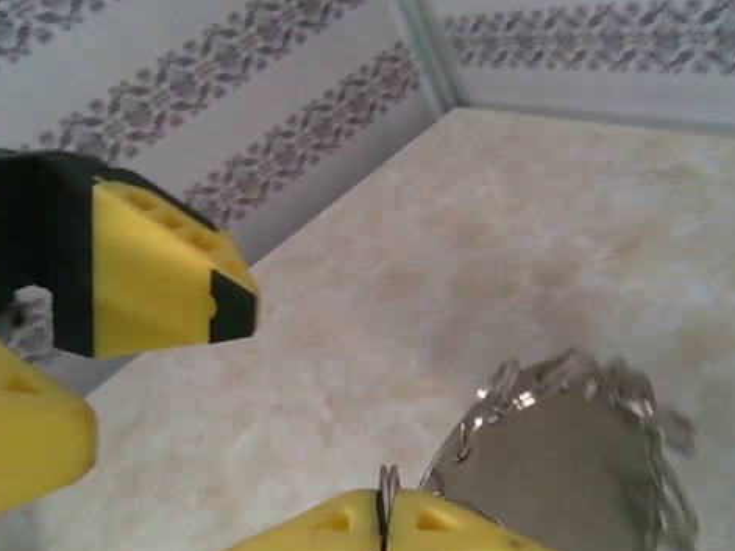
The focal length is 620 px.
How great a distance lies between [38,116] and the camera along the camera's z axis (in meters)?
0.624

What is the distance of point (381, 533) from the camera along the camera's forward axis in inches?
2.99

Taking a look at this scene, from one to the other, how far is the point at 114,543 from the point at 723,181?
55.8 cm

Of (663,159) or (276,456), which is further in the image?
(663,159)

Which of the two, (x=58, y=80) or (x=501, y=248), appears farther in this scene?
(x=58, y=80)

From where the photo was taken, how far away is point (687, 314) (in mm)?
400

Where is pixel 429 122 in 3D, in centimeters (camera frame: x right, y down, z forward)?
(8.9, -21.5, 87.1)

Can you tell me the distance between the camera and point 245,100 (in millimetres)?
728

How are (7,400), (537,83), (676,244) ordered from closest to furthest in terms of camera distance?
(7,400), (676,244), (537,83)

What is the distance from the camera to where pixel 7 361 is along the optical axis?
10.6 centimetres

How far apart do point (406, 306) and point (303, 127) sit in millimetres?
337

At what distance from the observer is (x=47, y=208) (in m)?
0.191

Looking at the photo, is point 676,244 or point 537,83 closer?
point 676,244

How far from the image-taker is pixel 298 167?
78.7 centimetres

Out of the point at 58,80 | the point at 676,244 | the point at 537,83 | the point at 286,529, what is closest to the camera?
the point at 286,529

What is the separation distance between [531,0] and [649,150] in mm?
221

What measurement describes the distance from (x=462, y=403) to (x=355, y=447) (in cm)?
8.5

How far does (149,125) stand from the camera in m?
0.681

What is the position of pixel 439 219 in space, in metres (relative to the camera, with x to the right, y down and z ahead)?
(0.074, -0.057, 0.628)

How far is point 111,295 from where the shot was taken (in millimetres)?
191

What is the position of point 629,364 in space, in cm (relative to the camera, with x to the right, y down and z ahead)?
(17.0, 5.8, 39.0)

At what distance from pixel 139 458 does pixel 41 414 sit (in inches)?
19.28

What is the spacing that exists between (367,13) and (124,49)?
11.75 inches
